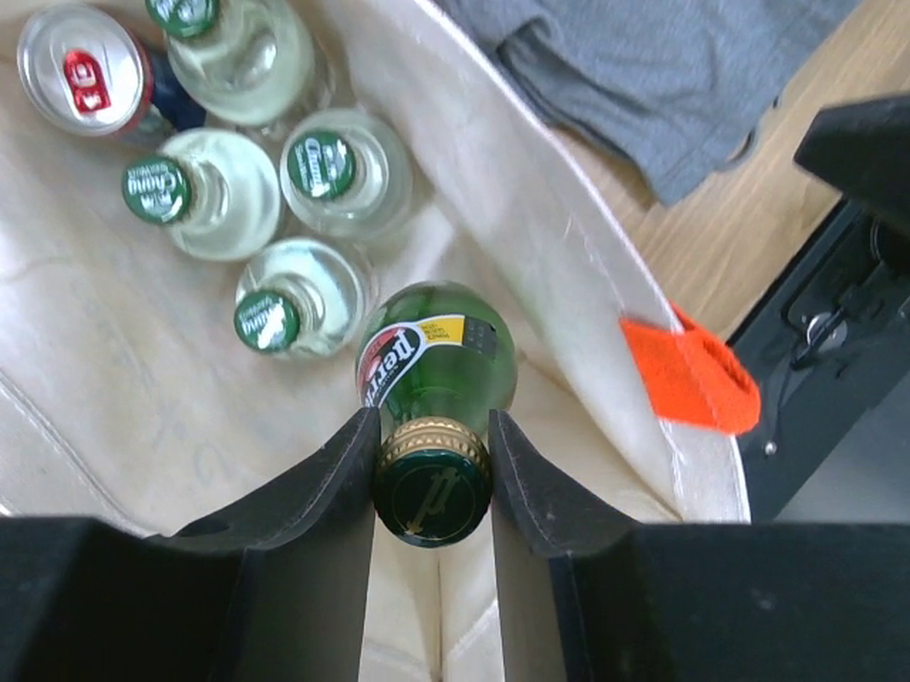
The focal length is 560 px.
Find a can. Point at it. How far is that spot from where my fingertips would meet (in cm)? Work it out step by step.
Where the fingertips would meet: at (434, 418), depth ≈ 14.9 cm
Can: at (83, 64), depth ≈ 23.6 cm
Ahead = object depth - fingertip depth = 23.6 - 14.9 = 8.7 cm
Right of the fingertips ≈ -15.5 cm
Down from the fingertips ≈ -14.0 cm
Straight-line distance = √(ahead² + right² + down²) = √(8.7² + (-15.5)² + (-14.0)²) = 22.6 cm
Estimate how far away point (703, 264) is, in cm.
40.5
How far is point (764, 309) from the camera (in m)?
0.415
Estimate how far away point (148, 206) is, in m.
0.217
